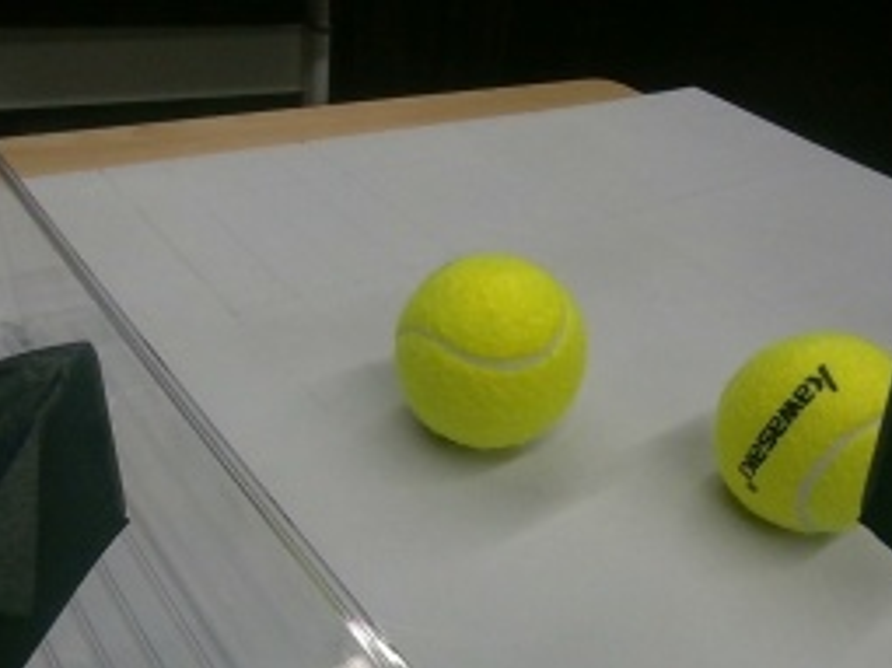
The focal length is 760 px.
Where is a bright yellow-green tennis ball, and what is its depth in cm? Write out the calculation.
Location: (494, 344)
Edge pixels: (491, 253), (491, 445)
Size in the image = 445 - 253 = 192 px
Real size ≈ 6.2 cm
Depth = focal length × real size / size in the image = 760 × 6.2 / 192 = 24.5 cm
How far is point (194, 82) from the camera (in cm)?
150.0
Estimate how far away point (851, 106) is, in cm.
79.0
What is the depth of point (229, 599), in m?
0.207
